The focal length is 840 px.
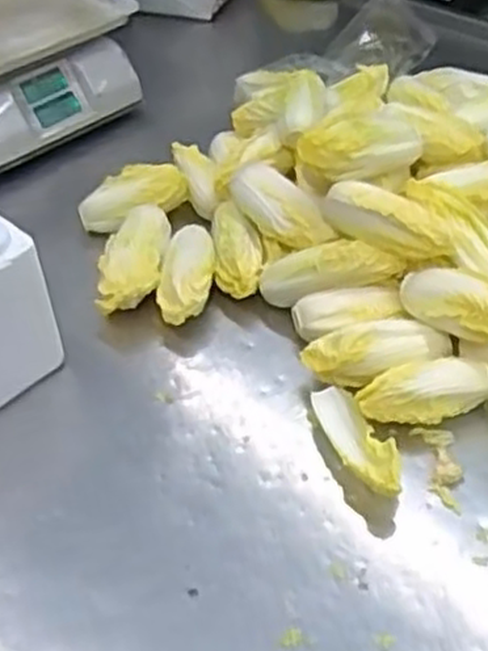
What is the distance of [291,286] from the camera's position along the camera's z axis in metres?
0.762

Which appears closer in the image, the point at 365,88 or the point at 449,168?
the point at 449,168

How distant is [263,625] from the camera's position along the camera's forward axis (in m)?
0.577

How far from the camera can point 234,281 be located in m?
0.781

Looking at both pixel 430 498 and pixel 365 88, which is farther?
pixel 365 88

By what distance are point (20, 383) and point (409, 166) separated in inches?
16.25

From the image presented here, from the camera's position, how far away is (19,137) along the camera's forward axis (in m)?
0.962

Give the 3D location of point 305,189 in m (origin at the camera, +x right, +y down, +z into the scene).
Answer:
(0.061, -0.134, 0.817)

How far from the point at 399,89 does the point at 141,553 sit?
23.18 inches

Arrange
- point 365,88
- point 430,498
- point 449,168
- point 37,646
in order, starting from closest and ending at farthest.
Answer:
point 37,646 → point 430,498 → point 449,168 → point 365,88

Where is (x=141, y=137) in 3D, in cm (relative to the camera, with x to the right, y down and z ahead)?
(-12.9, -24.0, 106.5)

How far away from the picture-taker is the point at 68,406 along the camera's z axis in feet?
2.429

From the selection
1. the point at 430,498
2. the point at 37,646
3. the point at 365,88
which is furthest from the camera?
the point at 365,88

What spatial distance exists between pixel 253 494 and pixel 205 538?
52 mm

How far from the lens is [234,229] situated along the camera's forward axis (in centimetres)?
81.6

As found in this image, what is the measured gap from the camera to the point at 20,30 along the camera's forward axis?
3.258 ft

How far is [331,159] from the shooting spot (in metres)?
0.740

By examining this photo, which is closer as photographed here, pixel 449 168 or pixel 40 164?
pixel 449 168

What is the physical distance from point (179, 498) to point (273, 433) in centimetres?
9.5

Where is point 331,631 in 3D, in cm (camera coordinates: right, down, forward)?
(6.0, 20.7, 57.5)

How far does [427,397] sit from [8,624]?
1.132 feet

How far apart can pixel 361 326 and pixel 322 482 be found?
0.142 m

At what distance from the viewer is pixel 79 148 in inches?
40.88
